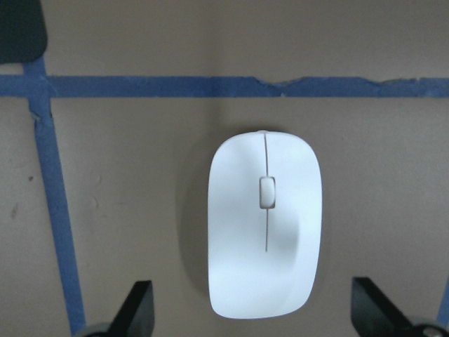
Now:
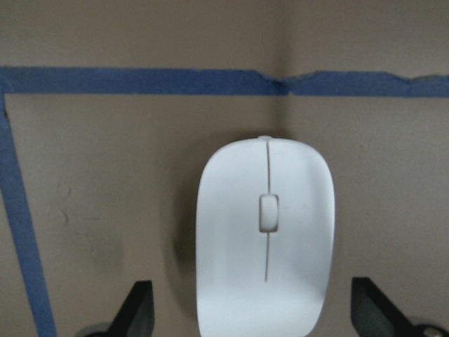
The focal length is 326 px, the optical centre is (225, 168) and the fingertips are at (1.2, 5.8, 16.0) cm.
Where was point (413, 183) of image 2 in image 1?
[388, 170]
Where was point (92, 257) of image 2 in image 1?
[117, 236]
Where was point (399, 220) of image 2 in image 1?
[379, 202]
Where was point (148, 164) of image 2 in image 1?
[166, 155]
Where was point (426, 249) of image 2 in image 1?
[404, 229]
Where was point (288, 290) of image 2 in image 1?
[285, 262]
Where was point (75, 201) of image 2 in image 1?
[105, 187]
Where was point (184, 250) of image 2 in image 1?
[196, 231]
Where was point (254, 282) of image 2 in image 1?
[256, 253]
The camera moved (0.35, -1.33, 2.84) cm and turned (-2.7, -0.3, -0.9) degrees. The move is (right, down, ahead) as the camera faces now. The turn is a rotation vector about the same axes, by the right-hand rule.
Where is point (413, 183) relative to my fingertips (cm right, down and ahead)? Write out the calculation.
Same point in image 1: (388, 170)
Lens distortion: small
Corrected for the turn = (388, 170) rotated by (2.7, 0.3, 0.9) degrees = (390, 157)
Shift in y = 157 - 183 = -26 px
Pixels from centre = 157 - 168 = -11 px
Depth = (focal length · move down - pixels from centre · move ahead) / shift = (326 · (-1.33) - (-11) · 2.84) / (-26) = (-433.58 - (-31.24)) / (-26) = -402.34 / (-26) = 15.5 cm
Right of the camera = (x - centre x) · depth / focal length = (413 - 225) · 15.5 / 326 = 8.9 cm
Down from the camera = (y - centre y) · depth / focal length = (183 - 168) · 15.5 / 326 = 0.7 cm
Offset = (right, down, depth) - fingertips = (8.9, 0.7, 15.5) - (1.2, 5.8, 16.0) = (7.7, -5.1, -0.5) cm
Between the fingers? no
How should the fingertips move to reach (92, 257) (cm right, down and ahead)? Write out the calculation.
Same point in image 1: (117, 236)
Lens distortion: small
Corrected for the turn = (117, 236) rotated by (2.7, 0.3, 0.9) degrees = (119, 218)
Shift in y = 218 - 257 = -39 px
Pixels from centre = 218 - 168 = 50 px
Depth = (focal length · move down - pixels from centre · move ahead) / shift = (326 · (-1.33) - 50 · 2.84) / (-39) = (-433.58 - 142) / (-39) = -575.58 / (-39) = 14.8 cm
Right of the camera = (x - centre x) · depth / focal length = (92 - 225) · 14.8 / 326 = -6.0 cm
Down from the camera = (y - centre y) · depth / focal length = (257 - 168) · 14.8 / 326 = 4.0 cm
Offset = (right, down, depth) - fingertips = (-6.0, 4.0, 14.8) - (1.2, 5.8, 16.0) = (-7.2, -1.8, -1.2) cm
Between the fingers? no
